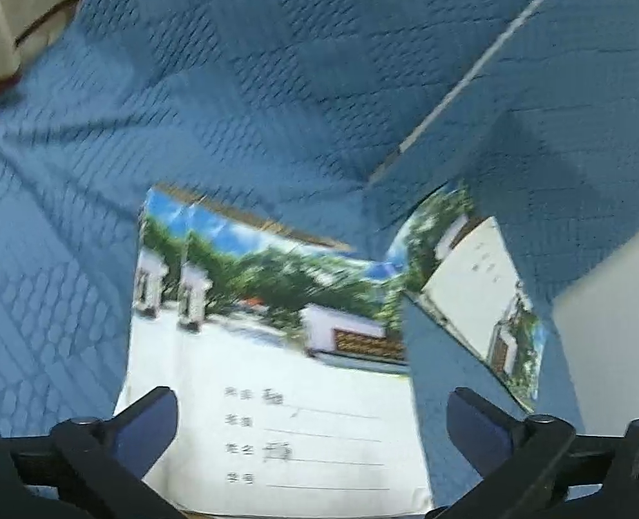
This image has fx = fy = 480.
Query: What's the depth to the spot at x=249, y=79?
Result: 46.7 centimeters
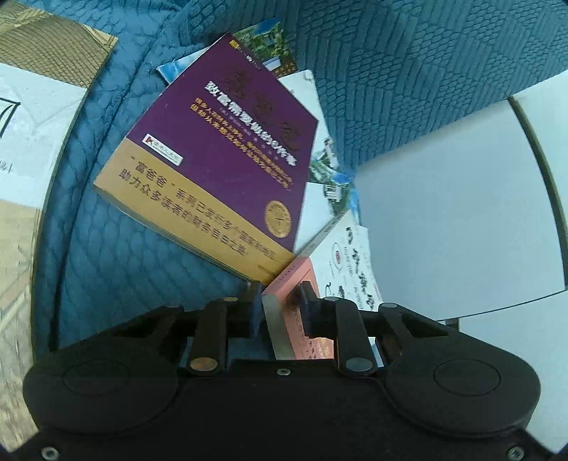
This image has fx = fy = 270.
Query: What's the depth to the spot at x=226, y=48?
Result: 21.4 centimeters
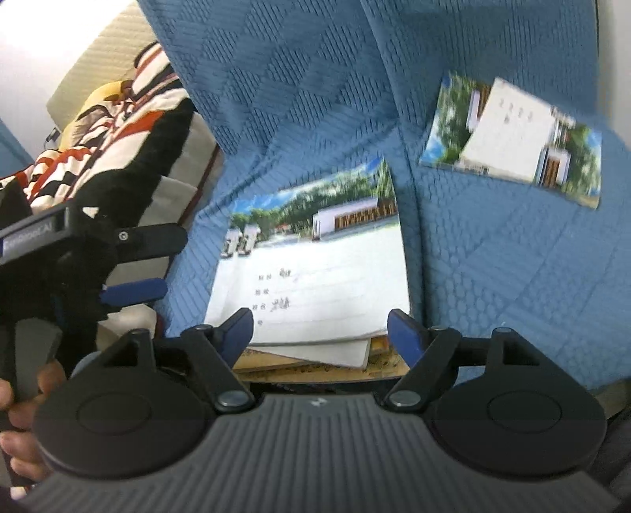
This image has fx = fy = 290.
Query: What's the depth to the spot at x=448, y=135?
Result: 35.6 centimeters
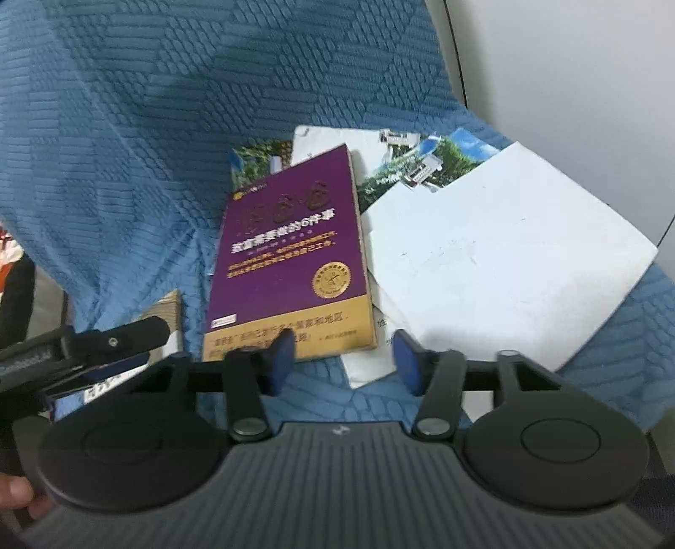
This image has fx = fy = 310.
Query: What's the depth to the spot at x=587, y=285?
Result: 16.6 centimeters
